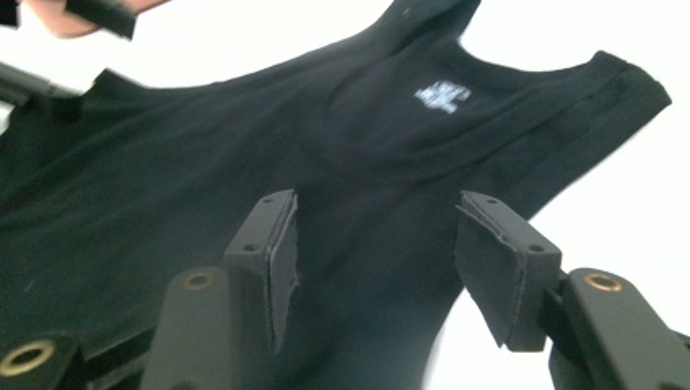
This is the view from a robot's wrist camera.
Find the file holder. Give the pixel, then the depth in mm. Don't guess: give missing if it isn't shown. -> missing
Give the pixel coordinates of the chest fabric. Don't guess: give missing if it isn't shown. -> (244, 129)
